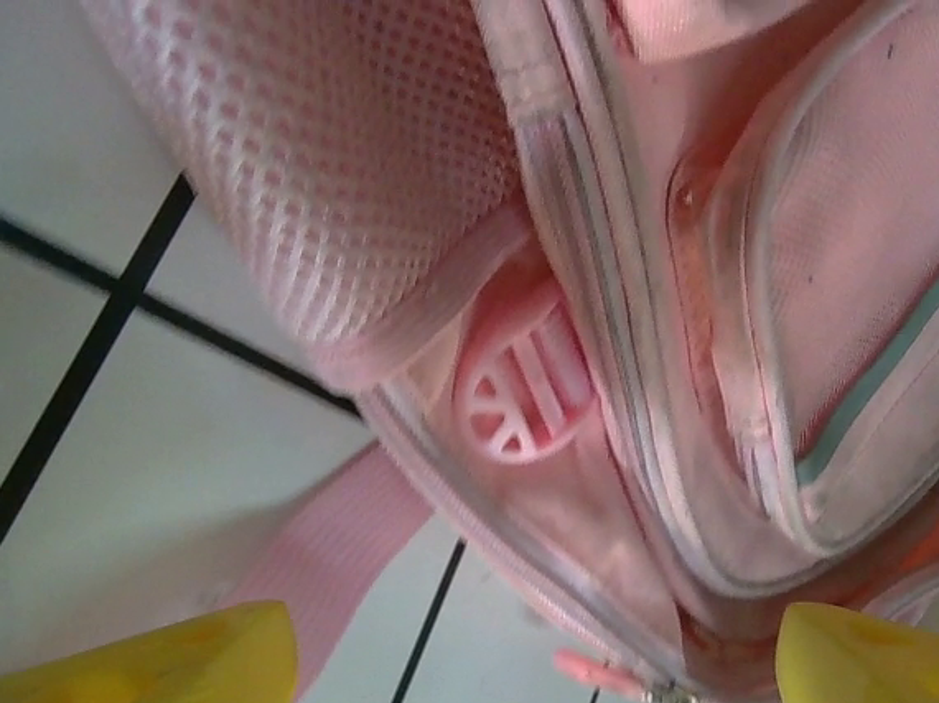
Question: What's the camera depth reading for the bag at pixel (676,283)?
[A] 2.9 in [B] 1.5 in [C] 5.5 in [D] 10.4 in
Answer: C

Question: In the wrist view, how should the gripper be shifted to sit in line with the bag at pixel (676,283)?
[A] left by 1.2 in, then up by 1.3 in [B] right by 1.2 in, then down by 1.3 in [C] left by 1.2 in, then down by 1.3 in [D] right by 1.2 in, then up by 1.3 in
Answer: D

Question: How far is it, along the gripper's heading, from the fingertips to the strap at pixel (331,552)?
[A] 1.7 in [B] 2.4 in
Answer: A

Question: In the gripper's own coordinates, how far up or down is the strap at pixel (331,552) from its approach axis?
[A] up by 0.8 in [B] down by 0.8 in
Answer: B

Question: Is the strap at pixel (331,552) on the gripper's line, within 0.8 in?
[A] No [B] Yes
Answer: A

